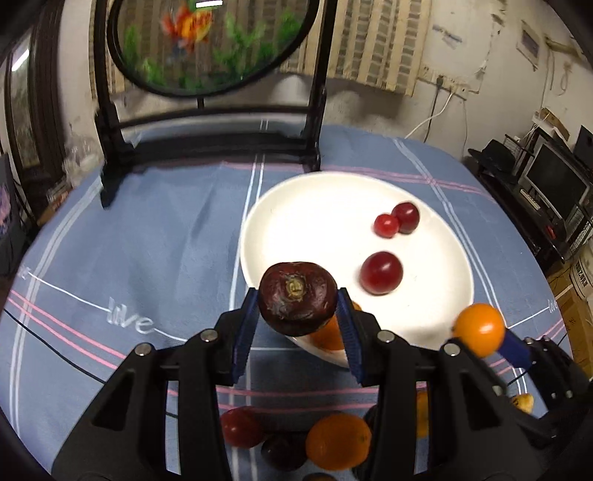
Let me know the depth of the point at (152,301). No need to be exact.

18 centimetres.

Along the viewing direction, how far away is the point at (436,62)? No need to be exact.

66 centimetres.

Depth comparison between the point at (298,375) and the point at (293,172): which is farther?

The point at (293,172).

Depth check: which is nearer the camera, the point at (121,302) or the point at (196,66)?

The point at (121,302).

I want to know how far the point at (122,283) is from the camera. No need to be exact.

18 centimetres.

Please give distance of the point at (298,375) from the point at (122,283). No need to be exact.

19 centimetres.

